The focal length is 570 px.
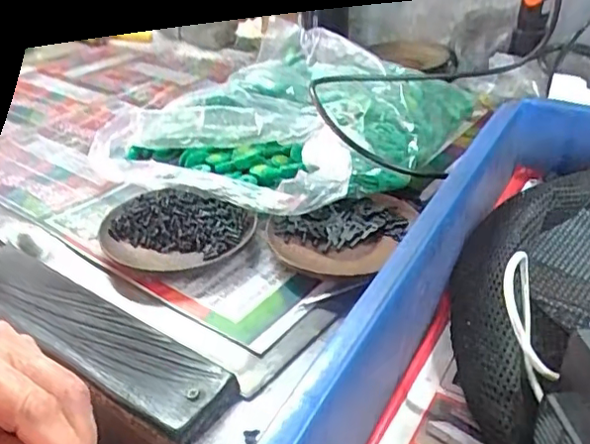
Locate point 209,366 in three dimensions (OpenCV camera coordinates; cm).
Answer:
(-5.0, 8.4, 33.6)

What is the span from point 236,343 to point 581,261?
24.6 cm

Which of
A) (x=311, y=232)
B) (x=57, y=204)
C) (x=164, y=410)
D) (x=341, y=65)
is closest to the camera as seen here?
(x=164, y=410)

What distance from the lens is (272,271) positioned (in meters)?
0.43

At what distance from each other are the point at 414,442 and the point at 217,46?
88.2 centimetres

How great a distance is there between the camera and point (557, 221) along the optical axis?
15.70 inches

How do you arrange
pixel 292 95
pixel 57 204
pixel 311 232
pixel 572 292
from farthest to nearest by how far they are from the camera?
pixel 292 95
pixel 57 204
pixel 311 232
pixel 572 292

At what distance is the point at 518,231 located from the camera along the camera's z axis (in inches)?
15.61

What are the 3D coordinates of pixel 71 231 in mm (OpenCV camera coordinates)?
(-187, 8, 480)

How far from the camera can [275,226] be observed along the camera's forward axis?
0.47 metres

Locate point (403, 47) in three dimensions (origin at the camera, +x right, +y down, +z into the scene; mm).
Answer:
(193, -312, 1025)

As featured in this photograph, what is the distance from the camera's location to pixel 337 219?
0.46 metres

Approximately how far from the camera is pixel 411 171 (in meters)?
0.50

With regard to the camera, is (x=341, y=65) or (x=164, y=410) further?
(x=341, y=65)

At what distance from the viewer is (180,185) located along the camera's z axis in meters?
0.49

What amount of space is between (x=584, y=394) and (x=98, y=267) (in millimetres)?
335

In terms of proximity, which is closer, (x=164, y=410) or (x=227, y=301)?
(x=164, y=410)

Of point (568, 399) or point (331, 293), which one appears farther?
point (331, 293)

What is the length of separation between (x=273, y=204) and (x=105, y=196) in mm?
175

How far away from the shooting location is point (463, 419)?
0.30 metres

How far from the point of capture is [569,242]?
15.77 inches

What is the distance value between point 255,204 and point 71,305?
0.16 meters

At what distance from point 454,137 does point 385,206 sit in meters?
0.15
